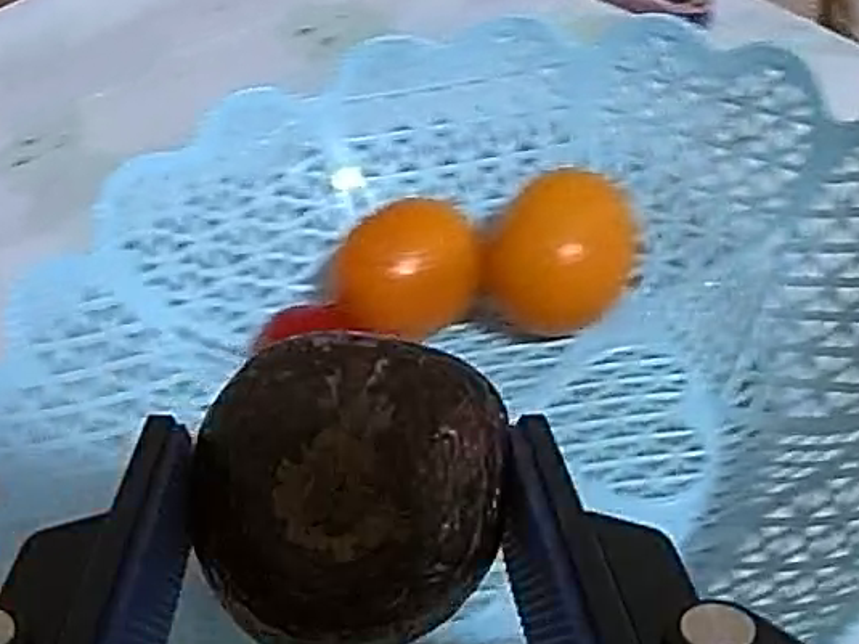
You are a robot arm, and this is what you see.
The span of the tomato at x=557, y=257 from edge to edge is 1.3 in.
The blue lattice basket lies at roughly 8.0 in from the camera.
